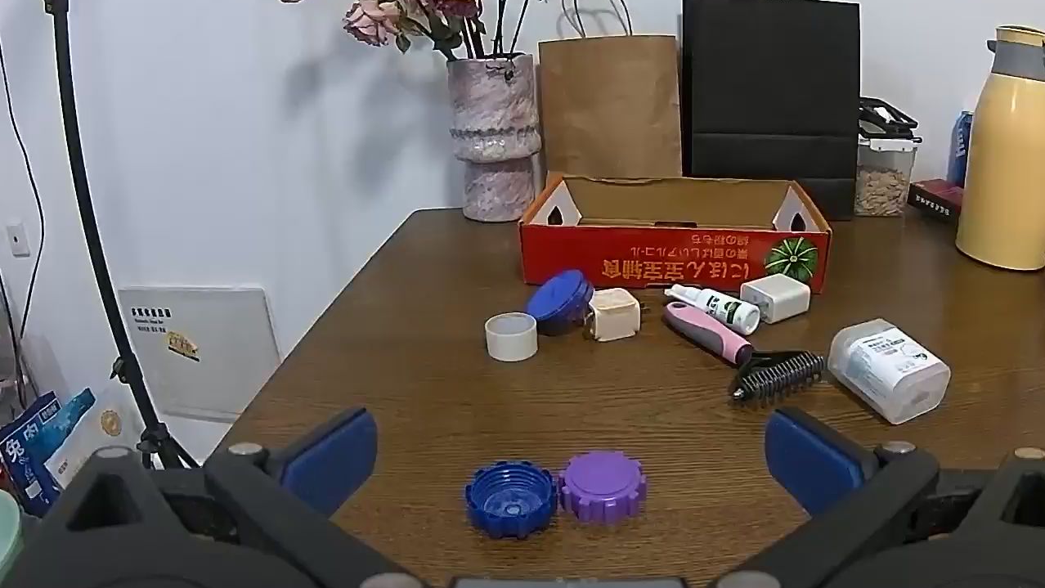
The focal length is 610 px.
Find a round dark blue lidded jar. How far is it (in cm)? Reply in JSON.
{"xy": [560, 301], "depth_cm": 53.1}
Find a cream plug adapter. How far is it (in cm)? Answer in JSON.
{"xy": [615, 314], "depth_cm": 52.6}
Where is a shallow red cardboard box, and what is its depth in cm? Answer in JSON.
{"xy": [674, 263], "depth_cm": 61.6}
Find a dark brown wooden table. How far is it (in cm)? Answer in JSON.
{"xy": [429, 370], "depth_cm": 49.8}
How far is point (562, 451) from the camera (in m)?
0.393
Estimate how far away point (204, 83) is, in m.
0.919
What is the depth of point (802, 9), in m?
0.749
